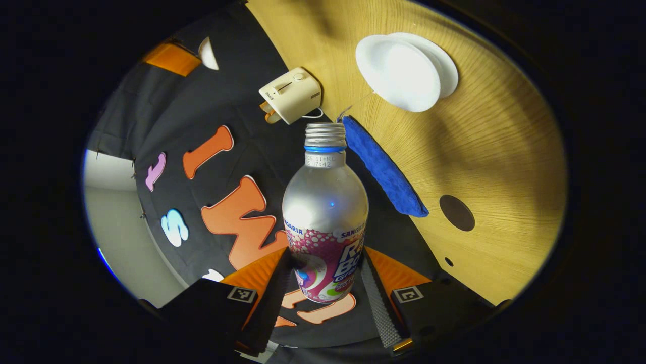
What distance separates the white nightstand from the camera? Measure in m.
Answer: I don't see a white nightstand.
